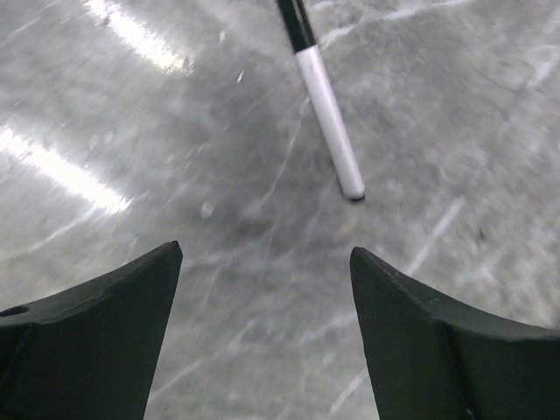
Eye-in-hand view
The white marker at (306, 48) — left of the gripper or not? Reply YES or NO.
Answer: NO.
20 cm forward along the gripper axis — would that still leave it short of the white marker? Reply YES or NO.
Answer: NO.
